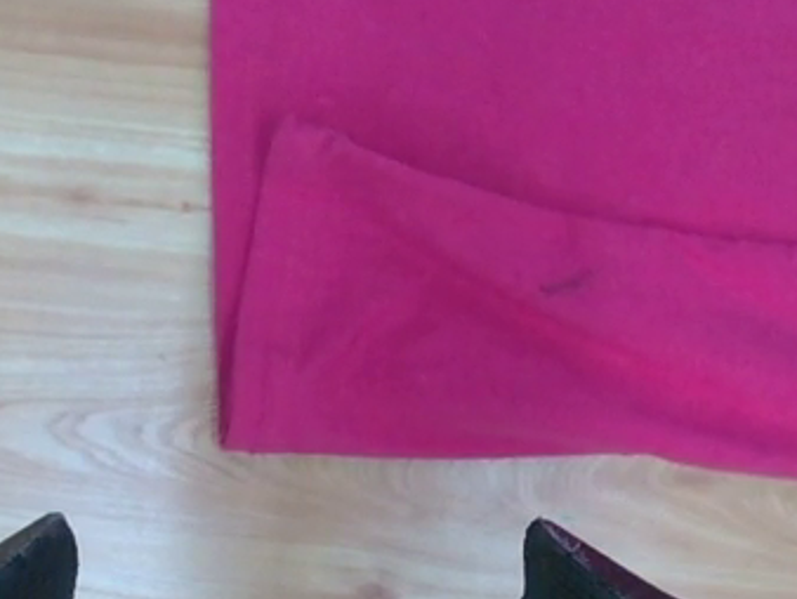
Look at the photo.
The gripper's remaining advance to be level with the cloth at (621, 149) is 21.1 centimetres.
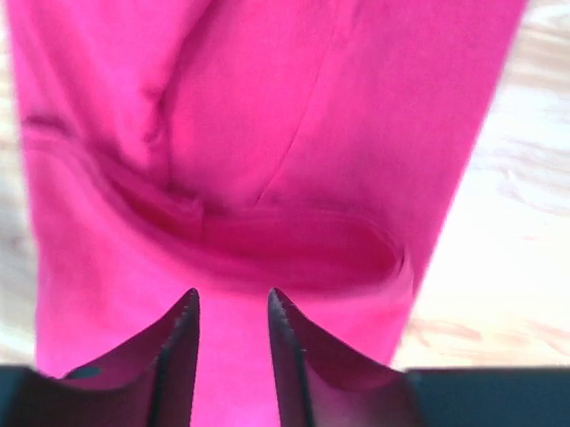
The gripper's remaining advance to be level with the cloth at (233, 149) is 7.8 centimetres.
